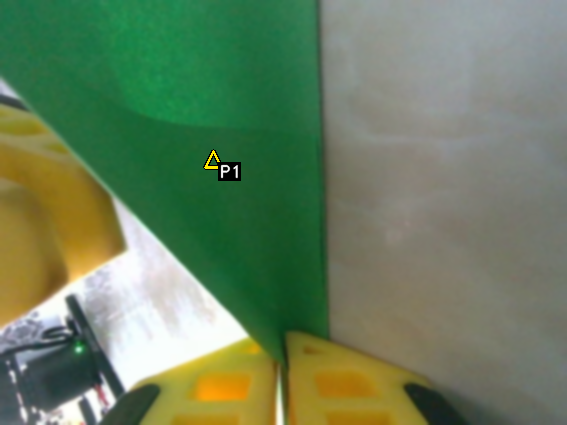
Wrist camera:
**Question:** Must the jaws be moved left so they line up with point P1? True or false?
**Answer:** True

